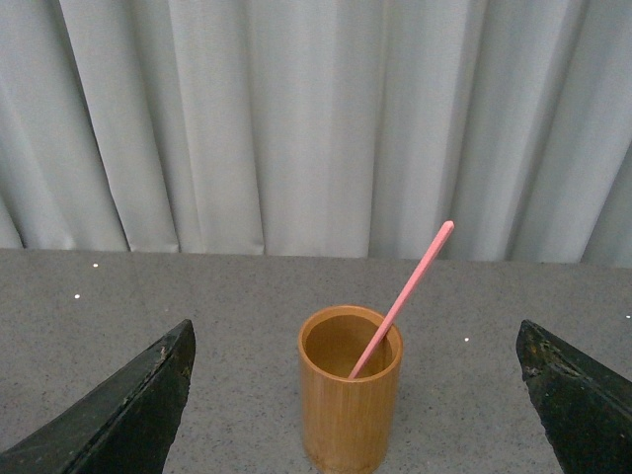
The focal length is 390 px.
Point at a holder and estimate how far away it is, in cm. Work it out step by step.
Pixel: (346, 426)
Endpoints: (301, 389), (396, 389)
Apparent span = 396 − 301 = 95 px
True span ≈ 7.4 cm
Depth = focal length × true span ÷ apparent span = 390 × 7.4 ÷ 95 = 30.4 cm
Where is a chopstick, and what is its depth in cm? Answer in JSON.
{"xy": [405, 290], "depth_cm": 30.5}
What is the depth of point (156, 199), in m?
0.597
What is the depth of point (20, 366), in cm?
44.4
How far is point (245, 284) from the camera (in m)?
0.573
